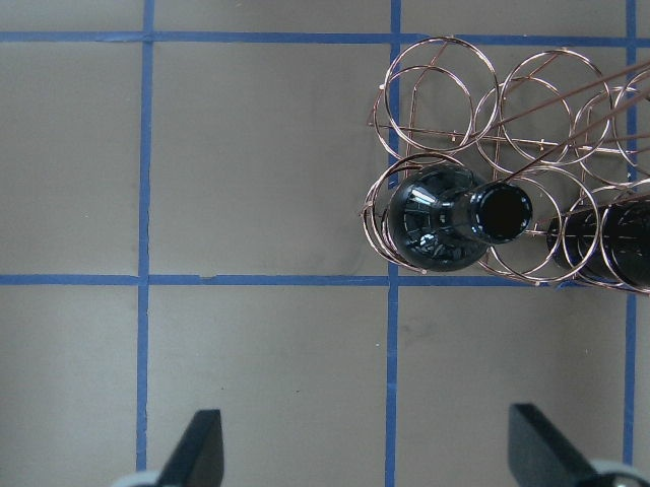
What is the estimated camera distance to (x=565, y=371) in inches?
18.33

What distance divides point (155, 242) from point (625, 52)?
1.650 ft

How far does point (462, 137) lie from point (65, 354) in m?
0.446

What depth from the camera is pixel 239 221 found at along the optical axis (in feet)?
1.514

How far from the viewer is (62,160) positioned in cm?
45.8

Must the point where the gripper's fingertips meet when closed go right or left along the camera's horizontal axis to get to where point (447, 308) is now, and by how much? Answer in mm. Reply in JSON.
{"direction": "right", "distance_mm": 104}

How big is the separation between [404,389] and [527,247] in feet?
0.610

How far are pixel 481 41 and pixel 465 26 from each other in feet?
0.070

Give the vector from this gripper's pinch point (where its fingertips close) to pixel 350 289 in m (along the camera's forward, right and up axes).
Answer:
(0.303, 0.009, 0.012)

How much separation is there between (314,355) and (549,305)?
23.9 cm

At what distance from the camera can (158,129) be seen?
460mm

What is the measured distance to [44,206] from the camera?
1.503 ft

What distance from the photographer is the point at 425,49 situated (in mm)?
463

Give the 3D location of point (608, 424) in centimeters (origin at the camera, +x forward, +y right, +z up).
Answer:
(46.6, 27.7, -18.4)

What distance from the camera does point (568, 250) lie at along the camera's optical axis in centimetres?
43.0

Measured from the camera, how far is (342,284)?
463mm

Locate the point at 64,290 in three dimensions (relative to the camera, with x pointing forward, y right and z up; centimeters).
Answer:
(45.9, -26.1, -4.9)

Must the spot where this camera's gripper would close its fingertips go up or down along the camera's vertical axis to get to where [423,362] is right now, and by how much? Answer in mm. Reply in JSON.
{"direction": "down", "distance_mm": 61}

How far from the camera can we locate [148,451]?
46.1 cm

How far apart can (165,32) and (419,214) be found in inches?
13.17

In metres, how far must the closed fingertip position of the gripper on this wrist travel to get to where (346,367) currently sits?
0.311

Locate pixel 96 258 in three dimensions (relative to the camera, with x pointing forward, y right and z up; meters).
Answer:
(0.459, -0.229, -0.017)
